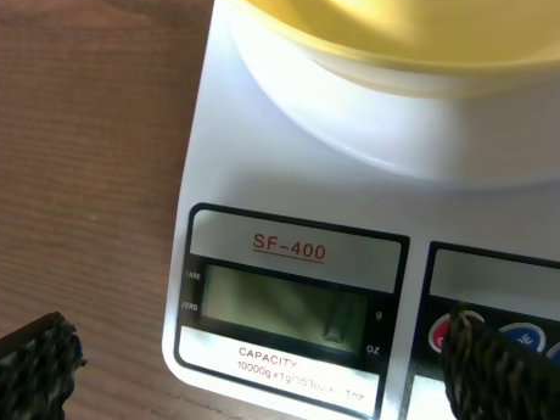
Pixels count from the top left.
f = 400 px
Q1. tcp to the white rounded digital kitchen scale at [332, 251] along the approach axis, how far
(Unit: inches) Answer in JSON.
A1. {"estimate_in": 1.1}

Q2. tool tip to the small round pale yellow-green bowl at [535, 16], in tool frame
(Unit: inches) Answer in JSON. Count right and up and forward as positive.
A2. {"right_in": 2.6, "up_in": 2.8, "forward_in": 1.3}

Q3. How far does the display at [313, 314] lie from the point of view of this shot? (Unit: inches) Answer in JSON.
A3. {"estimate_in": 4.7}

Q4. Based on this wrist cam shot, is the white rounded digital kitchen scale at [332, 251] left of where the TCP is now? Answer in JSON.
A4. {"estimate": false}

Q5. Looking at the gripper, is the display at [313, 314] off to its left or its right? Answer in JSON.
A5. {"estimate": "right"}

